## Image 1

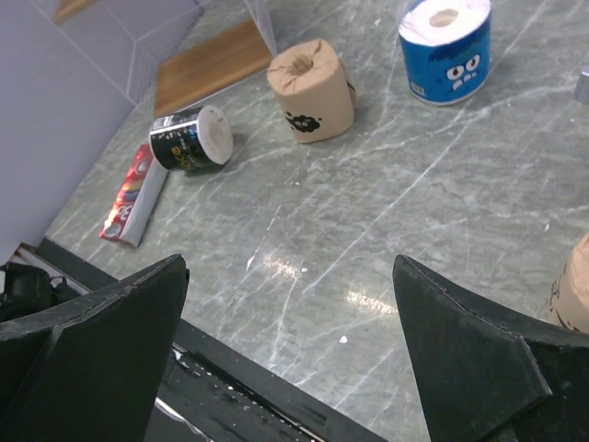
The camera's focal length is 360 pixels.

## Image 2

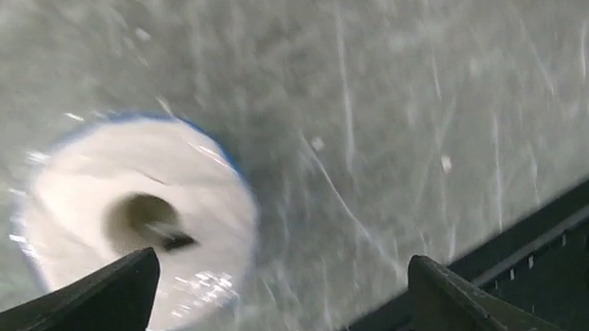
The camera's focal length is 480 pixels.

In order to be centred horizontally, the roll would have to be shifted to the right.
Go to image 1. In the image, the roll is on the right.
